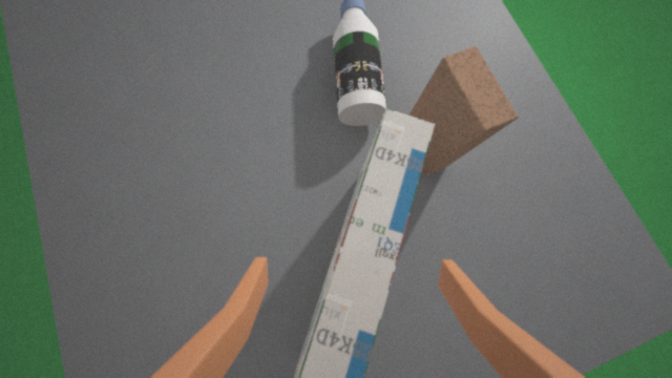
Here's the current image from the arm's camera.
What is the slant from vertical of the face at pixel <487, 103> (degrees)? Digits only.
90
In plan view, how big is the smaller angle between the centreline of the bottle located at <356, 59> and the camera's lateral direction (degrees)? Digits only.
86
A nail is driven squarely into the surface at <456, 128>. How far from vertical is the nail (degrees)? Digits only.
90
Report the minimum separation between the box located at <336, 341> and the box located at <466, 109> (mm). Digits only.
47
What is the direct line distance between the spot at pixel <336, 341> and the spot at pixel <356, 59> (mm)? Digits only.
260
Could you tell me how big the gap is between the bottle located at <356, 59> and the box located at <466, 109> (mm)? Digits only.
24
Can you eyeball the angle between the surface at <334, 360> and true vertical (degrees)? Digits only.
90
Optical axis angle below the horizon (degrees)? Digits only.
78
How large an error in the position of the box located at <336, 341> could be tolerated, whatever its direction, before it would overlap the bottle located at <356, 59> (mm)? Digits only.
61
